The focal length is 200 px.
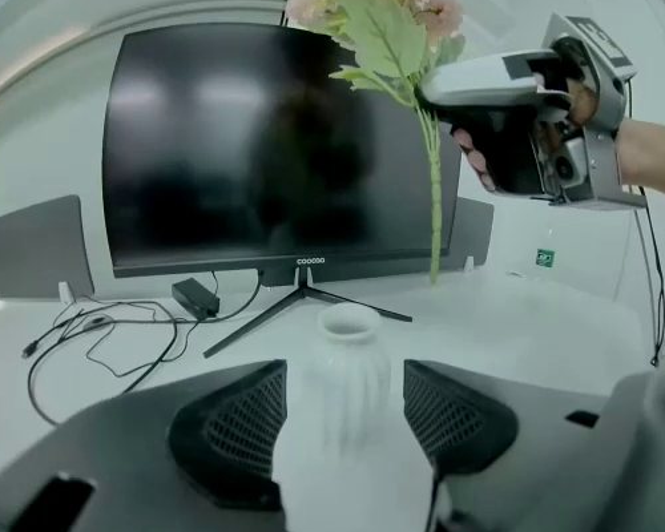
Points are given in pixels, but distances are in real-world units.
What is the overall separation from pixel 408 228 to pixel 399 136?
0.161m

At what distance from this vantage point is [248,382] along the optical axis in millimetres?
69

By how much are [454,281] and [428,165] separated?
349 mm

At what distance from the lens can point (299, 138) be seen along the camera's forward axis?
24.8 centimetres

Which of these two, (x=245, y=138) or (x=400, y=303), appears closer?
(x=245, y=138)

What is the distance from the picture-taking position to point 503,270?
636mm

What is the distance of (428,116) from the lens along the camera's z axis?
11.4 centimetres

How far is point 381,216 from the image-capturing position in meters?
0.322

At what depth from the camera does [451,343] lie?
27.0 centimetres

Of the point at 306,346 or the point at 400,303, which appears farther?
the point at 400,303

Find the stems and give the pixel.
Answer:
(435, 202)

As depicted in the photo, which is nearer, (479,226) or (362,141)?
(362,141)

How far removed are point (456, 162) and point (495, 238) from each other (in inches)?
20.04

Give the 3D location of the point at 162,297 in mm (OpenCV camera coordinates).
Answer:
(-386, 70, 383)

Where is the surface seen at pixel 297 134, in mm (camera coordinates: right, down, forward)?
(-50, -178, 245)

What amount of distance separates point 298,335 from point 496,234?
0.818 meters

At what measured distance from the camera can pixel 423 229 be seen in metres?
0.359

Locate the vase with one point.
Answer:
(349, 383)

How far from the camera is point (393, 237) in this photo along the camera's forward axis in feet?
1.124
